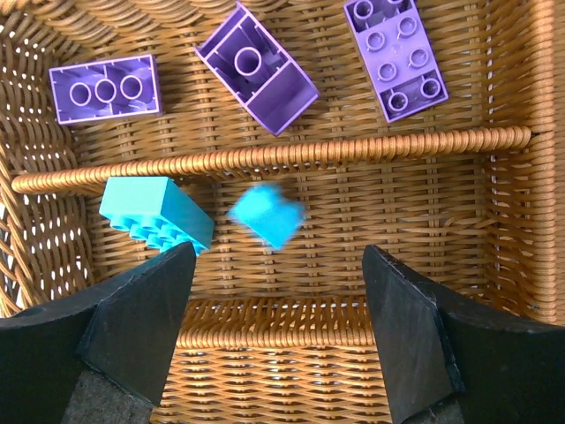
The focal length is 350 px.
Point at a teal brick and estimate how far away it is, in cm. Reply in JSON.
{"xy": [155, 214], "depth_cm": 15.9}
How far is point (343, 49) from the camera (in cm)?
19.4
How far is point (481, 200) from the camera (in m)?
0.190
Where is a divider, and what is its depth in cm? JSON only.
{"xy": [353, 150], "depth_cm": 14.8}
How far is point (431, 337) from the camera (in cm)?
7.7
